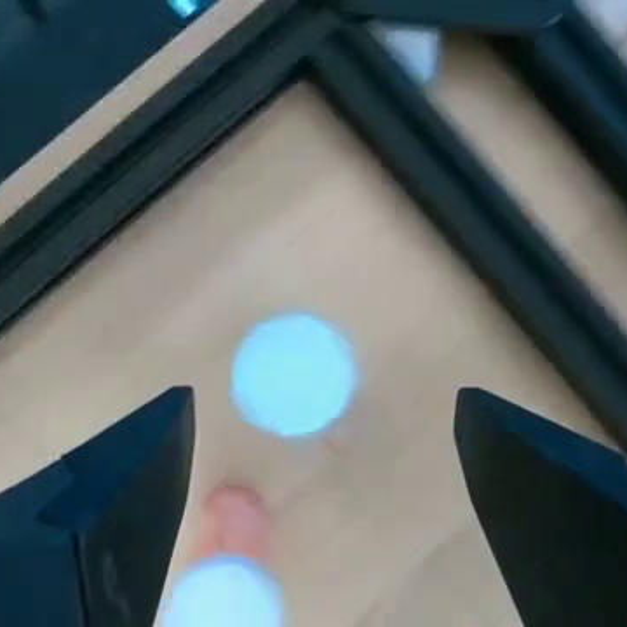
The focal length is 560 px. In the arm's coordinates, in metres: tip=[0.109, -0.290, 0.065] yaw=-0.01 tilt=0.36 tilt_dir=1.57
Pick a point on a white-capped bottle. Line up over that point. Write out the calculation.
White-capped bottle: at (293, 370)
Going straight down, the gripper lands at: (333, 399)
Gap right in the image ≈ -0.008 m
Gap up in the image ≈ 0.006 m
Image right, in the arm's axes = (cos(yaw), sin(yaw)) = (cos(-0.01), sin(-0.01)) = (1.000, -0.010)
Image up, in the arm's axes = (-sin(yaw), cos(yaw)) = (0.010, 1.000)
Move = gap right × image right + gap up × image up = -0.008 × (1.000, -0.010) + 0.006 × (0.010, 1.000) = (-0.008, 0.006) m
Target = tip + move = (0.109, -0.290) + (-0.008, 0.006) = (0.101, -0.284) m
Distance to move = √((-0.008)² + 0.006²) = 0.010 m
Lined up before the move (within 0.02 m)? 0.010 < 0.02, so yes
